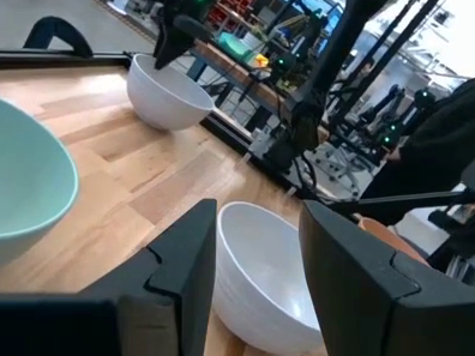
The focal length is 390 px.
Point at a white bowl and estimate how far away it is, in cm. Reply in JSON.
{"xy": [172, 102], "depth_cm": 57.4}
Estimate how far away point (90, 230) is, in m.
0.344
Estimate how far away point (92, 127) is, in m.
0.500
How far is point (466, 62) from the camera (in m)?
3.964
